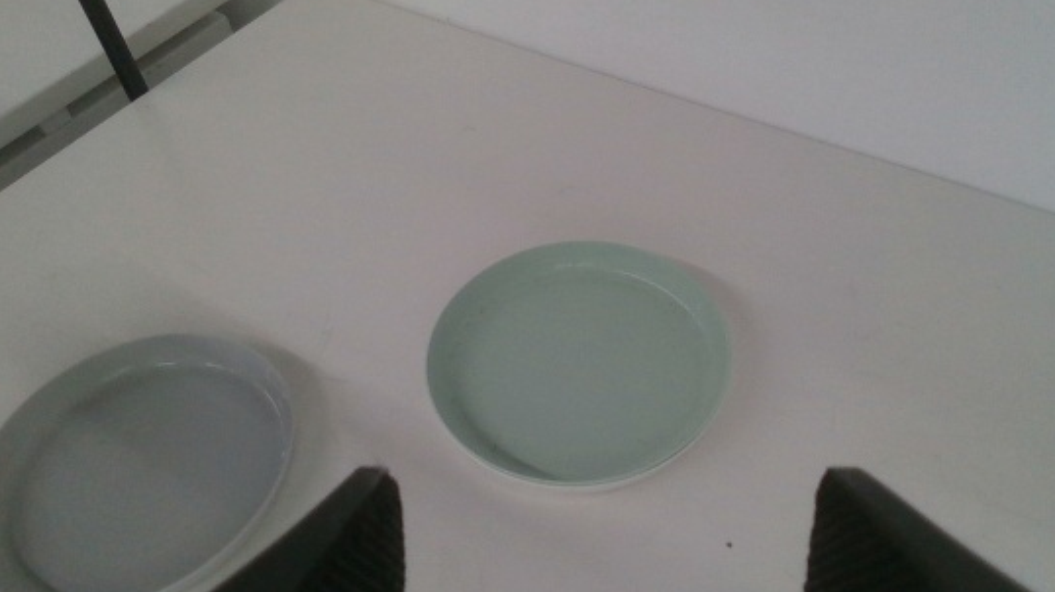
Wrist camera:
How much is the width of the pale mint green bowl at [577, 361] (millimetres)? about 183 mm
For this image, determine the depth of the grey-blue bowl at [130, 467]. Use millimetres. about 529 mm
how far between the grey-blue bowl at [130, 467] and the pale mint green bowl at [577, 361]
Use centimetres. about 27.4 cm
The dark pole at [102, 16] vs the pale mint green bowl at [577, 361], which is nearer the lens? the pale mint green bowl
